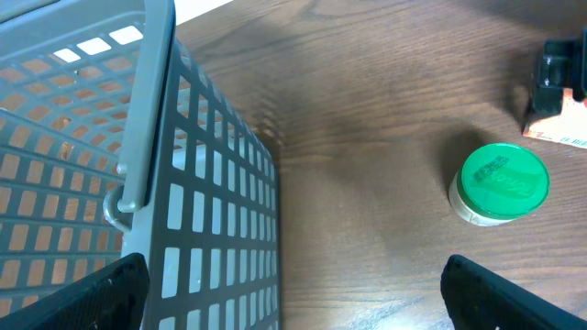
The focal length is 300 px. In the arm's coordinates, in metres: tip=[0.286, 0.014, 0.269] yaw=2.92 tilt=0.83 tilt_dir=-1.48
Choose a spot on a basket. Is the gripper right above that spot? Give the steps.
Basket: at (133, 154)
Going straight down, the gripper lands at: (369, 266)
Gap right in the picture: about -0.073 m
Gap up in the picture: about 0.047 m
Picture right, in the arm's axes = (cos(yaw), sin(yaw)) = (cos(2.92), sin(2.92)) = (-0.976, 0.220)
Picture up, in the arm's axes = (-sin(yaw), cos(yaw)) = (-0.220, -0.976)
Move = gap right * picture right + gap up * picture up = -0.073 * (-0.976, 0.220) + 0.047 * (-0.220, -0.976) = (0.061, -0.062) m
Goal = tip + move = (0.286, 0.014) + (0.061, -0.062) = (0.347, -0.048) m
Distance to move = sqrt(0.061^2 + (-0.062)^2) = 0.087 m
Lined up (within 0.02 m)? 0.087 >= 0.02, so no
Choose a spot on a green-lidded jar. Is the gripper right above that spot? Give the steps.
Green-lidded jar: at (500, 186)
Going straight down, the gripper lands at: (369, 266)
Gap right in the picture: about 0.121 m
Gap up in the picture: about 0.065 m
Picture right, in the arm's axes = (cos(yaw), sin(yaw)) = (cos(2.92), sin(2.92)) = (-0.976, 0.220)
Picture up, in the arm's axes = (-sin(yaw), cos(yaw)) = (-0.220, -0.976)
Move = gap right * picture right + gap up * picture up = 0.121 * (-0.976, 0.220) + 0.065 * (-0.220, -0.976) = (-0.132, -0.037) m
Goal = tip + move = (0.286, 0.014) + (-0.132, -0.037) = (0.154, -0.023) m
Distance to move = sqrt((-0.132)^2 + (-0.037)^2) = 0.137 m
Lined up (within 0.02 m)? 0.137 >= 0.02, so no
